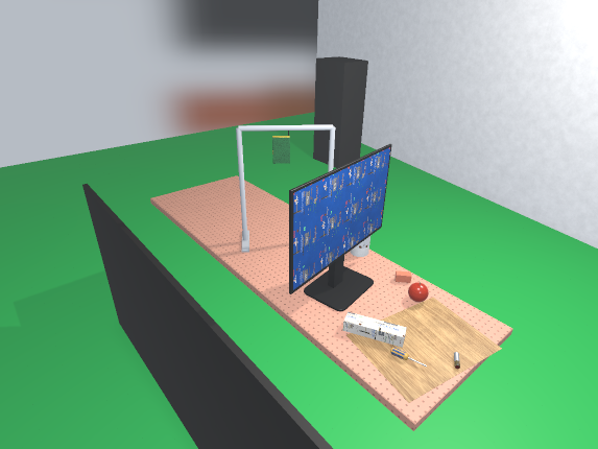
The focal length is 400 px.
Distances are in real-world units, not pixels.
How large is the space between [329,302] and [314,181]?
451mm

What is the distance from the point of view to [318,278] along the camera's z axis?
1.431m

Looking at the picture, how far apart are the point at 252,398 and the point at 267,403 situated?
8.0 cm

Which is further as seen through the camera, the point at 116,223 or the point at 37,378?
the point at 37,378

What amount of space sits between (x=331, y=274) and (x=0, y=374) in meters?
1.679

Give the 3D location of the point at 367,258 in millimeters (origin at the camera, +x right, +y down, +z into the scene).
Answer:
(272, 134, 1565)

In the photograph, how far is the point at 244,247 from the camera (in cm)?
160.2

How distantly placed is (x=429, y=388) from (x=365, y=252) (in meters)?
0.632

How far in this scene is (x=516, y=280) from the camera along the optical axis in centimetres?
257.3

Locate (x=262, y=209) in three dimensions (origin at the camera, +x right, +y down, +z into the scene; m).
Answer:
(-0.175, -0.073, 1.934)

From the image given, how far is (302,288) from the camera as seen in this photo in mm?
1393

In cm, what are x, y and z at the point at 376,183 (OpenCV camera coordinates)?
(26.5, -14.1, 135.8)

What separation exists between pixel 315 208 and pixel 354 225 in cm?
26.2

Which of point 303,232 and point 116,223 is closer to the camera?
point 303,232

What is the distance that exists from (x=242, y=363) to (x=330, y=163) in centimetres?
85.7

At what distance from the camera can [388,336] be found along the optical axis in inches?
45.45

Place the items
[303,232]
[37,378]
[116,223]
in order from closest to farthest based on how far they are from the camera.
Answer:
[303,232], [116,223], [37,378]

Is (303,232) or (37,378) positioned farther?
(37,378)

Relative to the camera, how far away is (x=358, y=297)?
4.408 feet

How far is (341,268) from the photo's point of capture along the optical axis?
4.536 feet

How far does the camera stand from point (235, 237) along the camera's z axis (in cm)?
169.7

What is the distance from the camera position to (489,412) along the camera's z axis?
67.80 inches

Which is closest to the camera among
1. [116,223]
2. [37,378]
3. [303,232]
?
[303,232]
